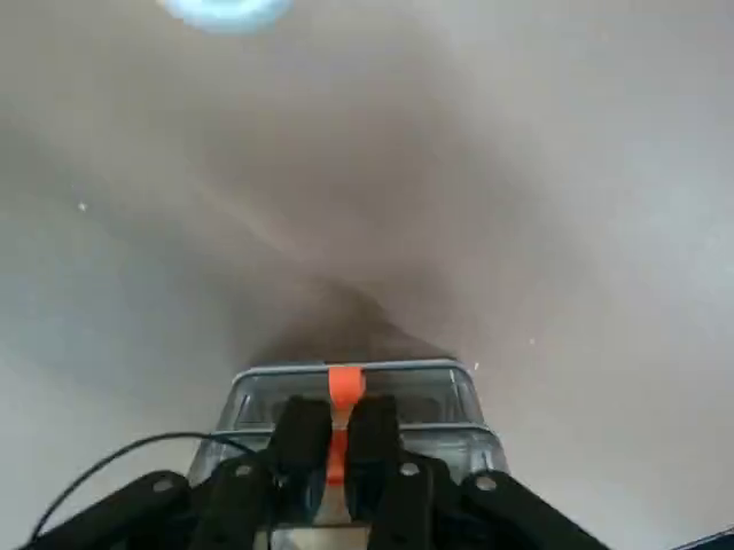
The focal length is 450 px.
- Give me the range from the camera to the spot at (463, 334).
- 0.229 m
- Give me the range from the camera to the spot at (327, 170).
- 0.183 m
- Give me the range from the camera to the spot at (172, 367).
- 0.243 m
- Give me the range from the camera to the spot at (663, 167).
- 0.180 m
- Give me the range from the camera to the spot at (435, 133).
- 0.174 m
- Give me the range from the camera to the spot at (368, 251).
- 0.203 m
